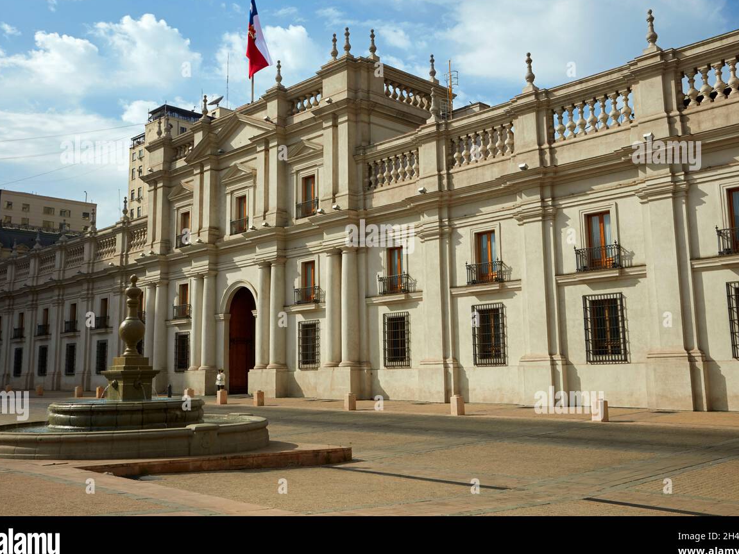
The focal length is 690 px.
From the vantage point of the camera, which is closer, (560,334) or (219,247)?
(560,334)

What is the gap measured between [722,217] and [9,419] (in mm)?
22287

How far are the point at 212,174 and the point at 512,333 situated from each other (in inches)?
801

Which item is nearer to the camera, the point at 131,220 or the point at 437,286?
the point at 437,286

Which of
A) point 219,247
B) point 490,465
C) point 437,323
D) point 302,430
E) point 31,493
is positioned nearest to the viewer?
point 31,493

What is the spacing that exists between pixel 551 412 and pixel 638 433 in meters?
5.84

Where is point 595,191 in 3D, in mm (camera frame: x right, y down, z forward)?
(7439, -2818, 22523)

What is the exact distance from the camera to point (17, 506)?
6821 mm

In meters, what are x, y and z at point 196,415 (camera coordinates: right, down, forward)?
(-3.35, 2.69, 13.47)

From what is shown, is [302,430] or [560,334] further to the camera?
[560,334]

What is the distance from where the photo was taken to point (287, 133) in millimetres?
33369

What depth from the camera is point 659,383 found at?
19.8m

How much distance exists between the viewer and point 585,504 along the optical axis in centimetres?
765

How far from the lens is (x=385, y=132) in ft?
103

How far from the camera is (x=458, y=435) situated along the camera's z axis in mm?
15824

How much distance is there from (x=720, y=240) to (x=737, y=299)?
5.74ft

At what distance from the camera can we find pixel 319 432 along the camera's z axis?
17080 millimetres

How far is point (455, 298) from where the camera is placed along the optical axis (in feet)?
85.9

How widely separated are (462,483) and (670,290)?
43.3 ft

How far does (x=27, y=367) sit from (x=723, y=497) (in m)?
54.7

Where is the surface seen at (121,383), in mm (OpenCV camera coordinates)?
(-5186, 2232, 14536)

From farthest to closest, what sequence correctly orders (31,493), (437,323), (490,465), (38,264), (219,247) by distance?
(38,264) → (219,247) → (437,323) → (490,465) → (31,493)

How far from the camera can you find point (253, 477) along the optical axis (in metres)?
10.3
